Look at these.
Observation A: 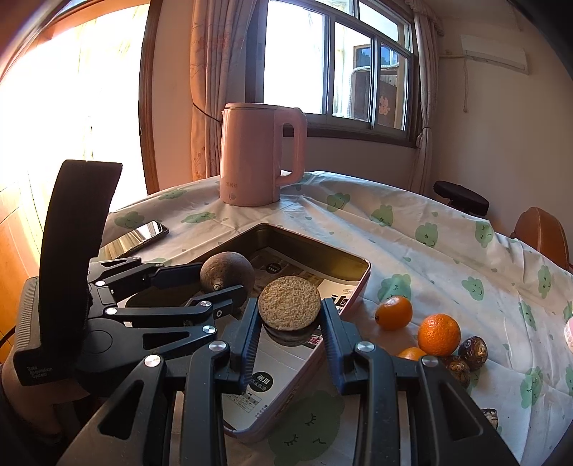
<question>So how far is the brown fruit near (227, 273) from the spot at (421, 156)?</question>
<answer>92.8 inches</answer>
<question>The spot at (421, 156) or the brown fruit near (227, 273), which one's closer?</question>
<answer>the brown fruit near (227, 273)</answer>
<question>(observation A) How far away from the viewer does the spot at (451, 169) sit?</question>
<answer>70.6 inches</answer>
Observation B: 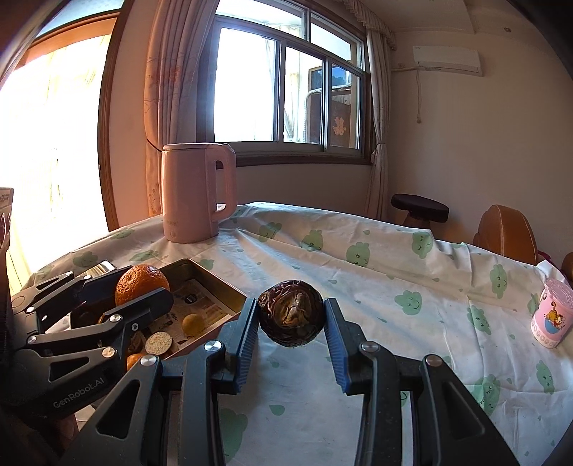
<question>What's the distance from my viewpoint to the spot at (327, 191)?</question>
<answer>72.6 inches</answer>
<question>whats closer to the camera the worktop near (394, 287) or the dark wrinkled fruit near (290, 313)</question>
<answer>the dark wrinkled fruit</answer>
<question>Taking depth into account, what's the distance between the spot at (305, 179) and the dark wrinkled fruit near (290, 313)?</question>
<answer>64.3 inches</answer>
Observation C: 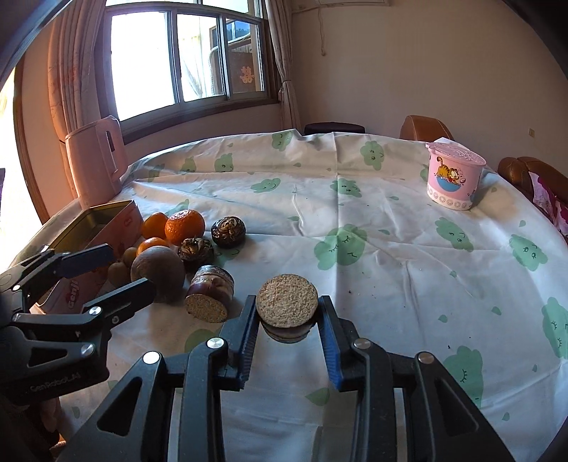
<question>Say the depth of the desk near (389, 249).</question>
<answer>7.7 inches</answer>
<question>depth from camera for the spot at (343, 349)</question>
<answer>2.8 inches</answer>
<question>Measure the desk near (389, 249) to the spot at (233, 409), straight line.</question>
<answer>7.4 inches</answer>
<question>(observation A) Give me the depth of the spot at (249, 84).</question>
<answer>35.9 inches</answer>
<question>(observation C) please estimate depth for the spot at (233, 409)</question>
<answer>3.9 inches</answer>
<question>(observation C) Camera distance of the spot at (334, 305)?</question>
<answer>5.9 inches</answer>
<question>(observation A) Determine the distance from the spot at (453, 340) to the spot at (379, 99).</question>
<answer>76.5 inches</answer>
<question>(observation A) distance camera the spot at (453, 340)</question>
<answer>5.7 inches</answer>
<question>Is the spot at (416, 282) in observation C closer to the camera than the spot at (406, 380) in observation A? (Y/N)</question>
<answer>N</answer>
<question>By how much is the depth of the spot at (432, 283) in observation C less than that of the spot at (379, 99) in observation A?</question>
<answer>50.0 inches</answer>
